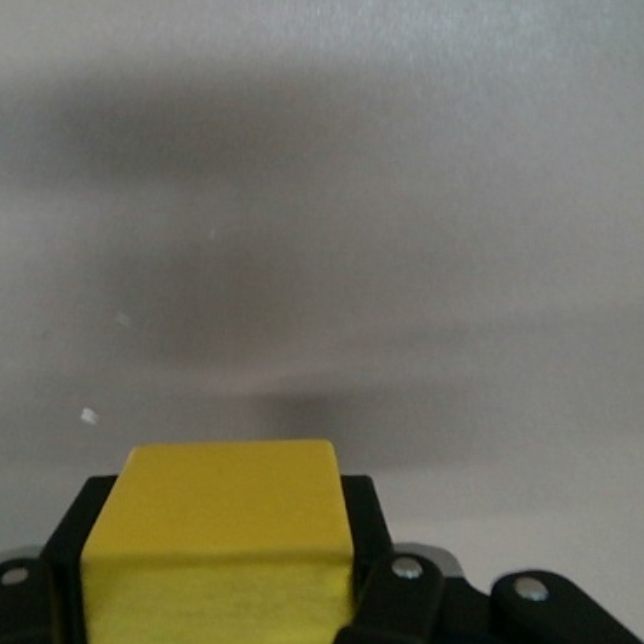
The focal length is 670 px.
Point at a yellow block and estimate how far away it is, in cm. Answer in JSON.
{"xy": [214, 552], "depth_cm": 12.2}
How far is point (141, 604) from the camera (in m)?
0.121
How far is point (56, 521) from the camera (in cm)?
21.8
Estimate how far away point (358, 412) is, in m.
0.202
